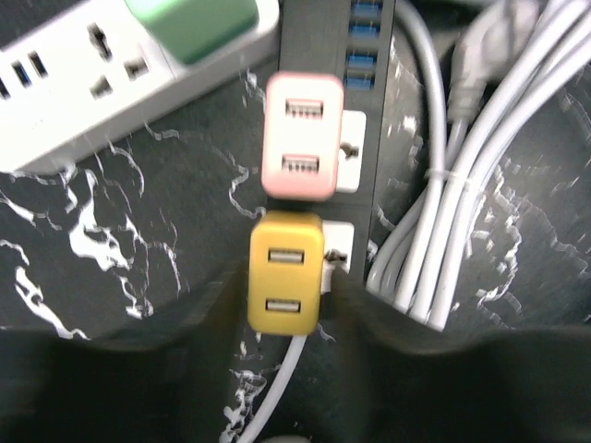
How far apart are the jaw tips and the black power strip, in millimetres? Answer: 101 mm
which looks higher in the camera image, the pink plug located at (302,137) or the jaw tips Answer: the pink plug located at (302,137)
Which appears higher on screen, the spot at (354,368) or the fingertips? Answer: the fingertips
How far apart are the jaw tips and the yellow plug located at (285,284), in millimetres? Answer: 25 mm
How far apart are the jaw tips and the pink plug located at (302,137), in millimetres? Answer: 57 mm
